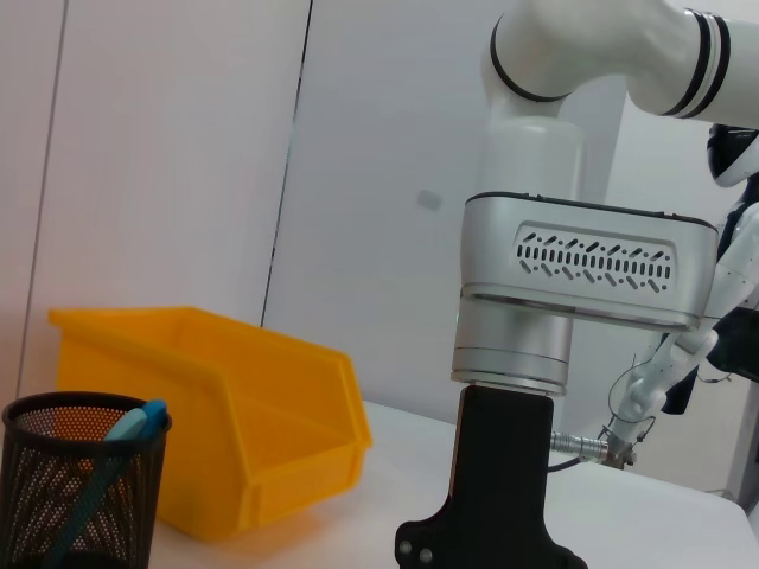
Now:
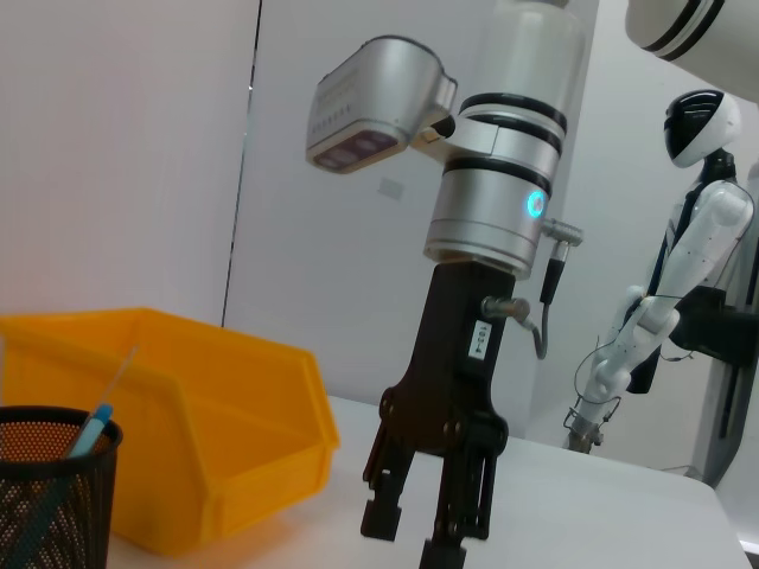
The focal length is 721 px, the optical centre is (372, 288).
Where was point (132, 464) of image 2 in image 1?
[176, 451]
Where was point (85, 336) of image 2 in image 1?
[135, 330]
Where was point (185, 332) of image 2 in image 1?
[228, 331]
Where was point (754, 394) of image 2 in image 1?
out of view
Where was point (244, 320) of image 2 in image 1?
[282, 321]
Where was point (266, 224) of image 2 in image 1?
[306, 231]
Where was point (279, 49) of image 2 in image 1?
[325, 62]
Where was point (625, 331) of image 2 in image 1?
[662, 350]
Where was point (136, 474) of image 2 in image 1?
[180, 462]
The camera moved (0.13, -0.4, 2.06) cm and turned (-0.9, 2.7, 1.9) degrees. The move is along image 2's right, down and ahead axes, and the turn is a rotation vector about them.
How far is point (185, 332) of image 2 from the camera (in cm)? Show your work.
Match in image 1: (228, 331)
Lens distortion: small
Without the rotation = (228, 331) rotated by (0.9, -2.7, -1.9) degrees = (194, 325)
Shift in x = 194 - 185 = 9 px, too small to triangulate
Depth by eye: about 58.6 cm
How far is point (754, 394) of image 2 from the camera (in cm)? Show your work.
Match in image 1: out of view, so can't triangulate
Depth by eye: about 188.7 cm
